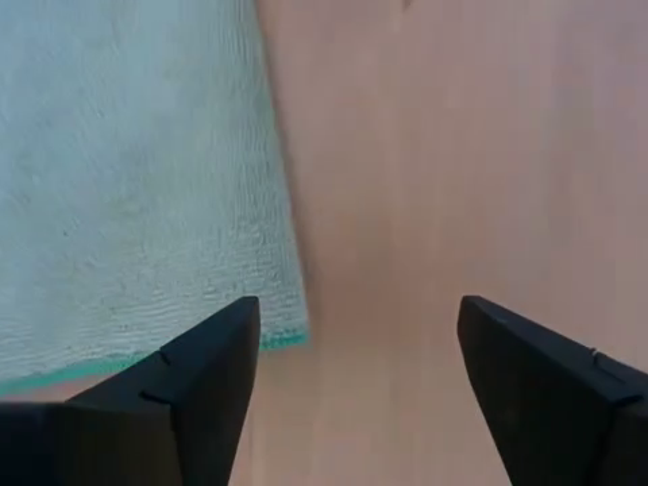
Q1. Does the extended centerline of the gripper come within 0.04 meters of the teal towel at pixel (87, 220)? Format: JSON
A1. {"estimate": false}

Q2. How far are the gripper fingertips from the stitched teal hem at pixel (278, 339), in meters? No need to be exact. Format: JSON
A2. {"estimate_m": 0.05}

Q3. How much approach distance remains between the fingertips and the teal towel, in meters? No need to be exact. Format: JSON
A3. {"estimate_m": 0.05}

